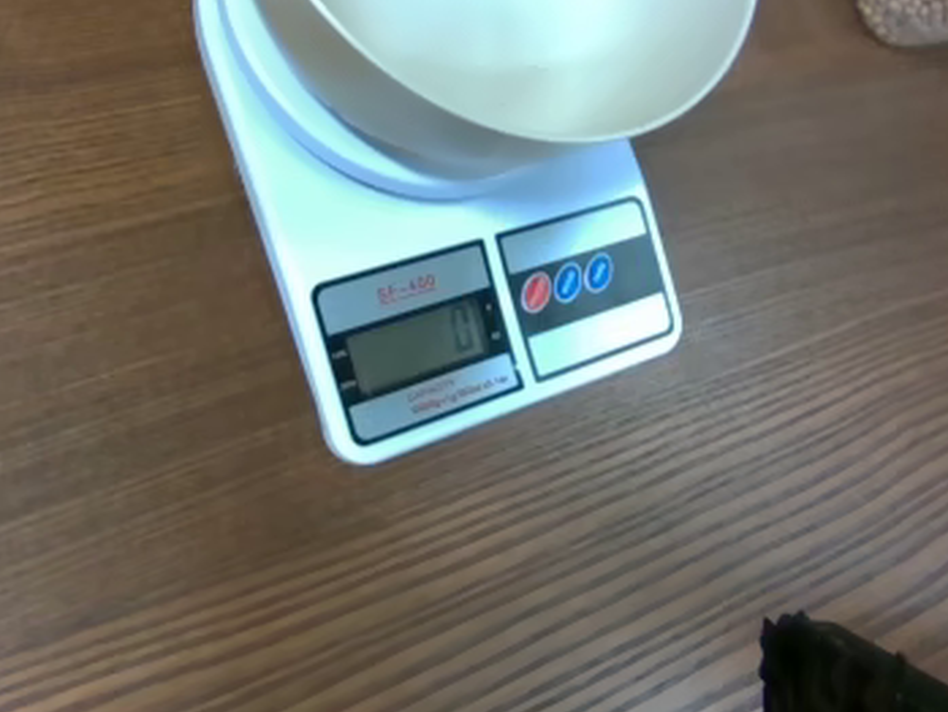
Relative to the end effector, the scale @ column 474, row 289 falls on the right.
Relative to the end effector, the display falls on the right.
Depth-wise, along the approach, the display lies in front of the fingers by 20.4 cm.
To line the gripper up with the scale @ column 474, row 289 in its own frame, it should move 3.4 cm to the right and 4.7 cm down.
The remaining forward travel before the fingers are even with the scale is 21.7 cm.
